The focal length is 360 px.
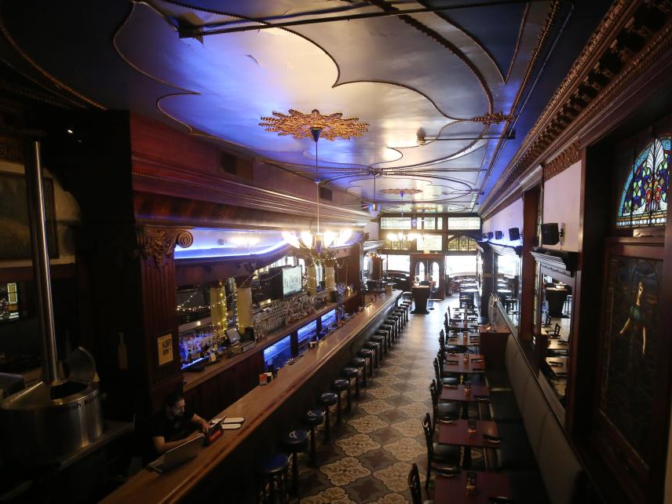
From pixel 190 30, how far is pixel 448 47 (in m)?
1.76

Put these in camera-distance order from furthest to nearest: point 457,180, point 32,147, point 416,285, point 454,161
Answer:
point 416,285
point 457,180
point 454,161
point 32,147

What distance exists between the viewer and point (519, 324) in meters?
6.80

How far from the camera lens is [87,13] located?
220 cm

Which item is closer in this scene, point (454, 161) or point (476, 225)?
point (454, 161)

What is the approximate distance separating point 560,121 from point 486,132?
3.68ft

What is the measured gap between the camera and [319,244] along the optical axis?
6563 mm

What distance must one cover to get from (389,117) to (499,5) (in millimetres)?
2154

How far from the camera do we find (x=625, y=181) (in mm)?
3115

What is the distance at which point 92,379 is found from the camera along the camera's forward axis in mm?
4114

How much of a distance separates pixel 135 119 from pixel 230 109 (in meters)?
1.12

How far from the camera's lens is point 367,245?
56.3ft

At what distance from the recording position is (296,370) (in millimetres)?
6545

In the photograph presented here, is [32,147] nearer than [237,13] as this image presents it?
No

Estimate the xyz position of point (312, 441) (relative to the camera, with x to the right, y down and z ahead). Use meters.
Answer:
(-0.37, 2.95, 5.68)

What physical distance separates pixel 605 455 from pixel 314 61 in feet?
14.5

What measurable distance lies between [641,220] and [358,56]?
257 cm

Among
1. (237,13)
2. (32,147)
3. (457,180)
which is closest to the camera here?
(237,13)

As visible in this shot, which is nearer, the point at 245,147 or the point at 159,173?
the point at 159,173

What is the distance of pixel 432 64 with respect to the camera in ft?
9.43

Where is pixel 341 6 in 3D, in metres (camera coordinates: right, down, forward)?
(0.03, -1.45, 2.14)

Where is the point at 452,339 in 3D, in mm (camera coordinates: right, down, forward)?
(3081, 2306, 9470)

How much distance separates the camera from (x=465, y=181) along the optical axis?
366 inches
